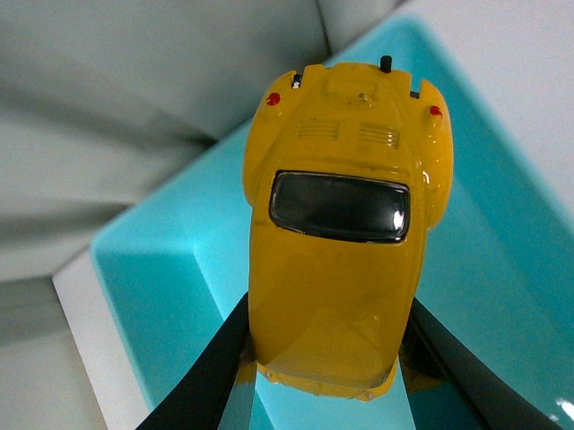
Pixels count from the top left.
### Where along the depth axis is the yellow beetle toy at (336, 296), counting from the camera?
7.1 centimeters

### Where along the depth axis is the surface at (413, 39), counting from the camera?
17.6 centimeters

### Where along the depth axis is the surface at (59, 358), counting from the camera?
35.7 centimeters

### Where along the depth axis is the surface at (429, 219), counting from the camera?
7.3 centimeters

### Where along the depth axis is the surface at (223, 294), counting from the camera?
30.8 centimeters

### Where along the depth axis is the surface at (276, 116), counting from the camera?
7.7 centimeters

